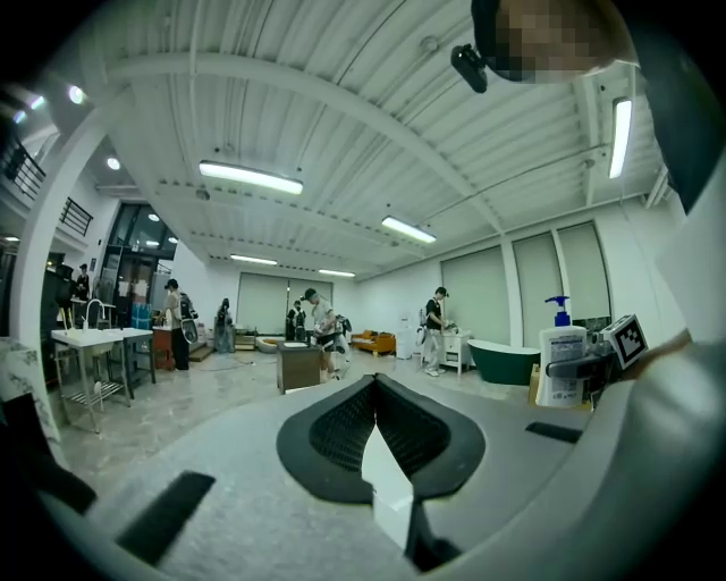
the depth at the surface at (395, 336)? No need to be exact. roughly 490 centimeters
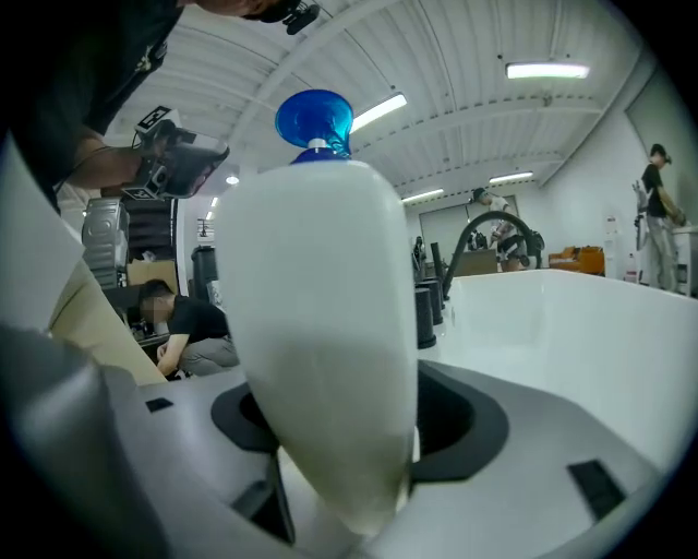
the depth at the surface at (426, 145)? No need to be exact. roughly 242 centimeters
